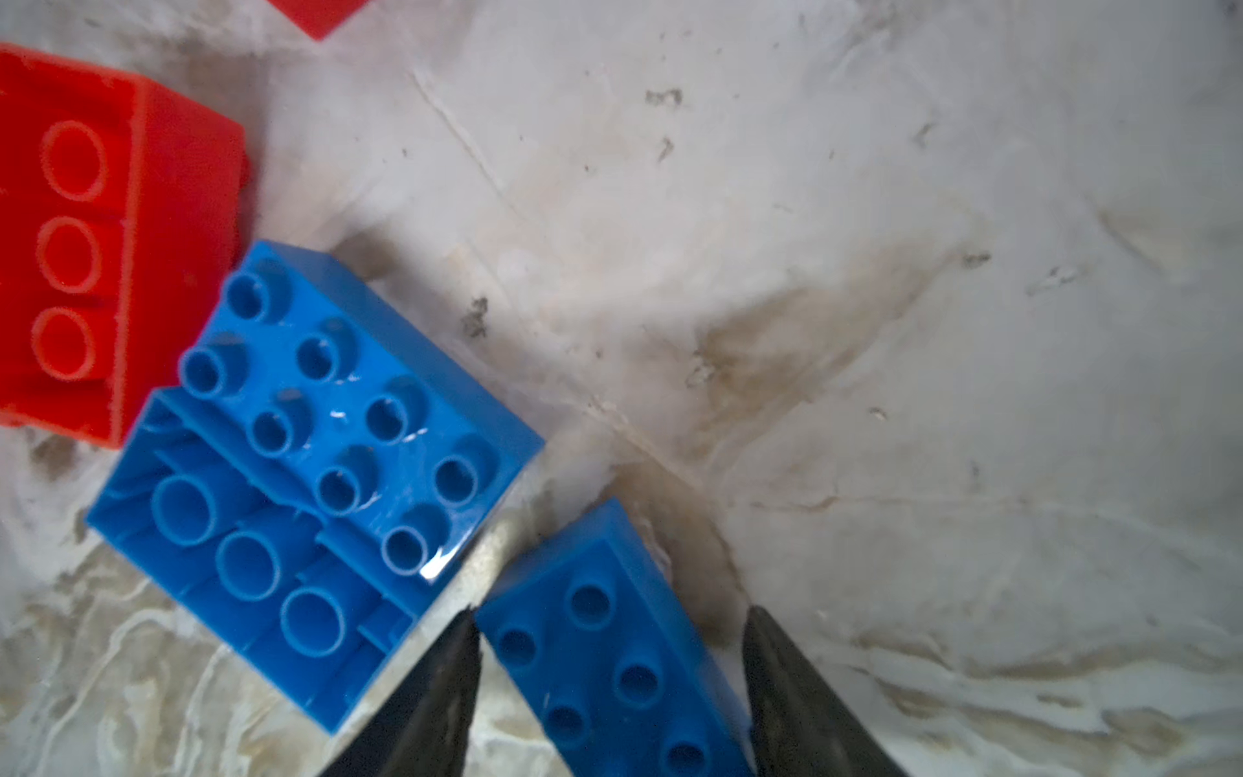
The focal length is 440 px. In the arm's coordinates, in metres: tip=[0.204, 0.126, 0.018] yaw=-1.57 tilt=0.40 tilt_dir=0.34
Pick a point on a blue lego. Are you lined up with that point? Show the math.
Blue lego: pixel (584, 624)
Where the gripper would land: (607, 633)
Offset right in the image ≈ -0.002 m
Offset up in the image ≈ 0.012 m
Image right, in the arm's axes = (cos(yaw), sin(yaw)) = (cos(-1.57), sin(-1.57)) = (0.001, -1.000)
Image up, in the arm's axes = (-sin(yaw), cos(yaw)) = (1.000, 0.001)
Move = offset right × image right + offset up × image up = -0.002 × (0.001, -1.000) + 0.012 × (1.000, 0.001) = (0.012, 0.002) m
Target = tip + move = (0.204, 0.126) + (0.012, 0.002) = (0.216, 0.128) m
Length of the move = √(0.012² + 0.002²) = 0.012 m
Lined up (within 0.02 m)? 0.012 < 0.02, so yes
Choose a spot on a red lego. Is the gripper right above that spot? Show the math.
Red lego: pixel (123, 166)
Where the gripper would land: (607, 633)
Offset right in the image ≈ -0.089 m
Offset up in the image ≈ 0.090 m
Image right, in the arm's axes = (cos(yaw), sin(yaw)) = (cos(-1.57), sin(-1.57)) = (0.001, -1.000)
Image up, in the arm's axes = (-sin(yaw), cos(yaw)) = (1.000, 0.001)
Move = offset right × image right + offset up × image up = -0.089 × (0.001, -1.000) + 0.090 × (1.000, 0.001) = (0.090, 0.089) m
Target = tip + move = (0.204, 0.126) + (0.090, 0.089) = (0.294, 0.215) m
Length of the move = √(0.090² + 0.089²) = 0.127 m
Lined up (within 0.02 m)? 0.127 ≥ 0.02, so no
